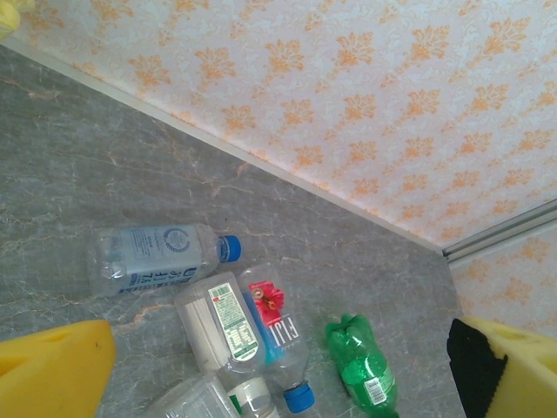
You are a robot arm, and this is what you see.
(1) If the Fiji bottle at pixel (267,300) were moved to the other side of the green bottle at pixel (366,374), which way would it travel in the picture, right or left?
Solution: right
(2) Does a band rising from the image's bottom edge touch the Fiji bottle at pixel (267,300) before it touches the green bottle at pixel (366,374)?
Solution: no
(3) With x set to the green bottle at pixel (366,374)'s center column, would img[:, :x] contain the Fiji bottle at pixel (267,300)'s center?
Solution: yes
